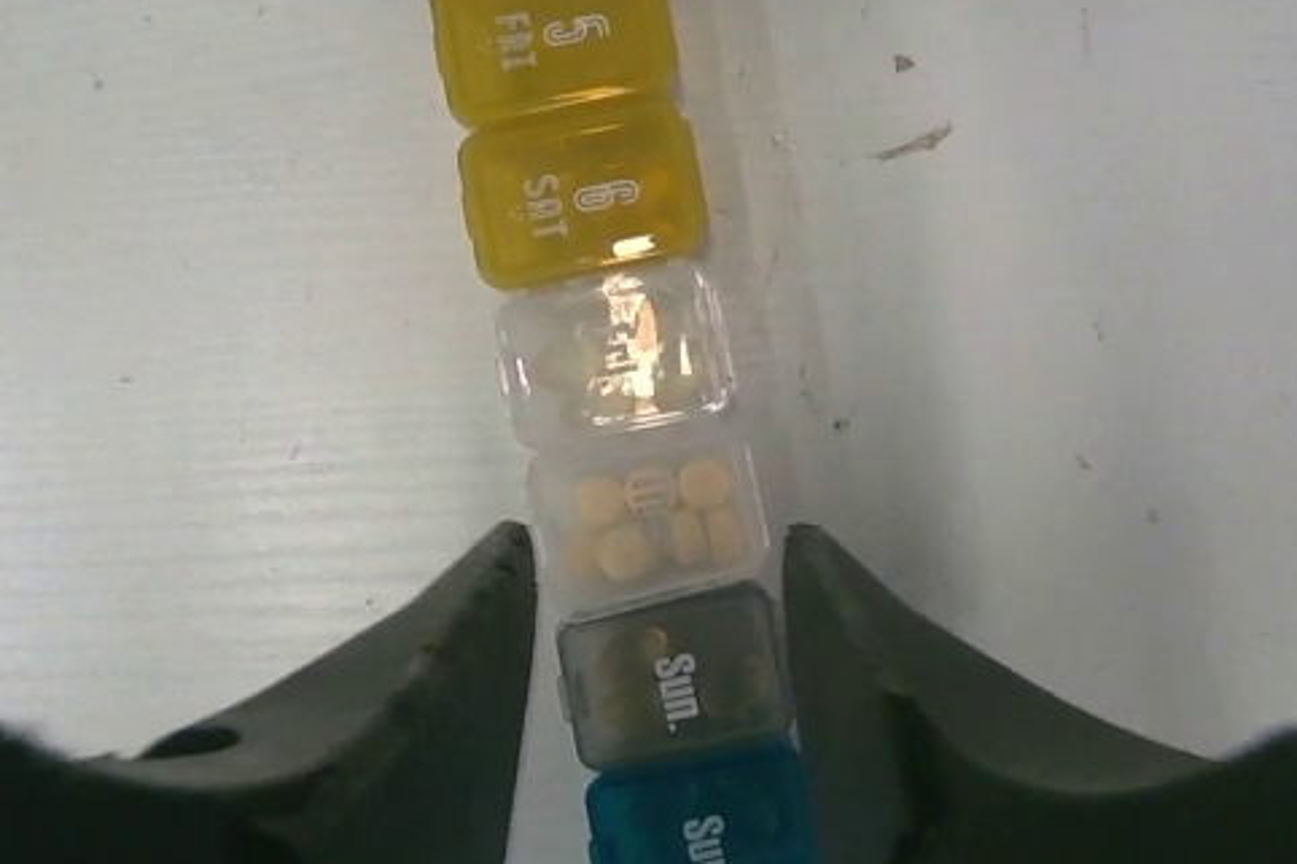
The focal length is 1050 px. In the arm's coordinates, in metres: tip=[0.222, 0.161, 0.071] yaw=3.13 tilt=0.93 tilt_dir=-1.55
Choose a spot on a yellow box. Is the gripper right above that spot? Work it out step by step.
Yellow box: pixel (555, 28)
Where the gripper would land: (669, 534)
Offset right in the picture ≈ -0.020 m
Offset up in the picture ≈ 0.089 m
Picture right, in the arm's axes = (cos(yaw), sin(yaw)) = (cos(3.13), sin(3.13)) = (-1.000, 0.012)
Picture up, in the arm's axes = (-sin(yaw), cos(yaw)) = (-0.012, -1.000)
Move = offset right * picture right + offset up * picture up = -0.020 * (-1.000, 0.012) + 0.089 * (-0.012, -1.000) = (0.019, -0.089) m
Target = tip + move = (0.222, 0.161) + (0.019, -0.089) = (0.241, 0.072) m
Length of the move = sqrt(0.019^2 + (-0.089)^2) = 0.091 m
Lined up (within 0.02 m)? 0.091 >= 0.02, so no
